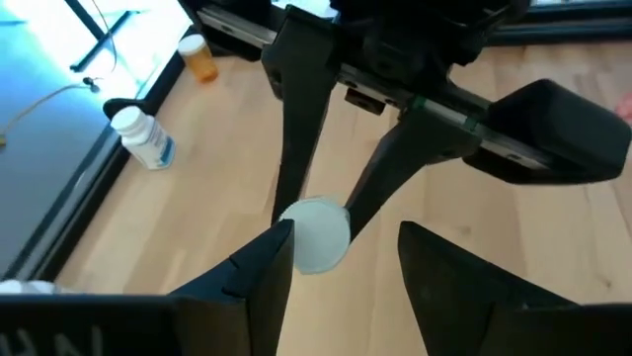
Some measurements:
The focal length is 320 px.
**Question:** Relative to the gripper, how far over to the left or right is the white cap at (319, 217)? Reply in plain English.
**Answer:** About 1.0 cm left.

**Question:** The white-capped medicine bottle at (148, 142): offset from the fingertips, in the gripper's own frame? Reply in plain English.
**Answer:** Move the gripper 23.9 cm left, 4.2 cm down and 31.9 cm forward.

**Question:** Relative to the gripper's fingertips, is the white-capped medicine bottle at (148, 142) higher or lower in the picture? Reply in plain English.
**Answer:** In the picture, the white-capped medicine bottle at (148, 142) appears higher than the gripper's fingertips.

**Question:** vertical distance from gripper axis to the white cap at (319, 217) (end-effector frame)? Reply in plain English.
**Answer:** Go 0.4 cm up.

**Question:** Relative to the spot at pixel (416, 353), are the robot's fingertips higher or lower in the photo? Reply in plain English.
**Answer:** The robot's fingertips are higher in the photo.

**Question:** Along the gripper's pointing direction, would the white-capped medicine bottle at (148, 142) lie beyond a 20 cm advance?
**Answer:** Yes

